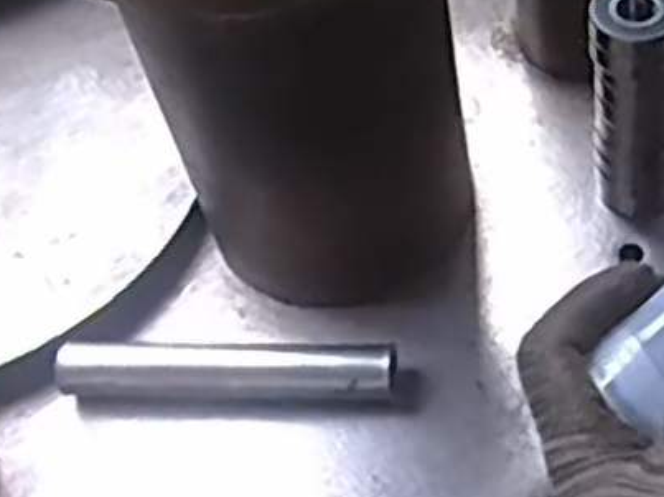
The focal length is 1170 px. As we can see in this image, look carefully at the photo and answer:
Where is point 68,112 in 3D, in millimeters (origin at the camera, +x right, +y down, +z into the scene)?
(-138, -73, 645)

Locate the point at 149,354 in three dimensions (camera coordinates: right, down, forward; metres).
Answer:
(-0.080, 0.047, 0.538)

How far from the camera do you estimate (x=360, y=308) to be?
1.808ft

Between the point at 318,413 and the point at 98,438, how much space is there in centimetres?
10.1

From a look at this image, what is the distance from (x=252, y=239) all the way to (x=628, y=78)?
0.18 m

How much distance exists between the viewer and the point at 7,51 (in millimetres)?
686

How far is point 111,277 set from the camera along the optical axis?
1.858 ft

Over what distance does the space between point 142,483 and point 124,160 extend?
0.17 metres

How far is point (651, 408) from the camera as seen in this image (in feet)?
1.25

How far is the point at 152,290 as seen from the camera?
59.2cm

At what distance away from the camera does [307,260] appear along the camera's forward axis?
0.54 metres

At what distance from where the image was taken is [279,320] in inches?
22.29

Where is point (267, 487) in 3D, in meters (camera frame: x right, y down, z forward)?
(-0.026, 0.102, 0.514)

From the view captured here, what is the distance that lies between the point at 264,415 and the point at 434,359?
0.259 feet

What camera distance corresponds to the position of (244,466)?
0.52m

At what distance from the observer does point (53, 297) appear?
1.882ft

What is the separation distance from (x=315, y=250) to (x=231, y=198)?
0.144 feet
